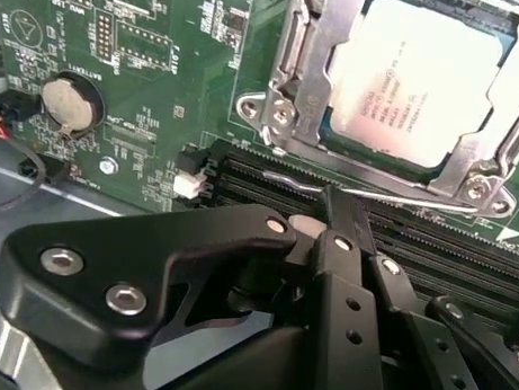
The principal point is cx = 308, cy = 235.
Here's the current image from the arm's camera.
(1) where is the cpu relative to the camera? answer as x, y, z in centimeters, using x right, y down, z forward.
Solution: (3.2, -4.7, 13.1)
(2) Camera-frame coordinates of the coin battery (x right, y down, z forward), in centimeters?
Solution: (-8.8, -5.0, 16.4)
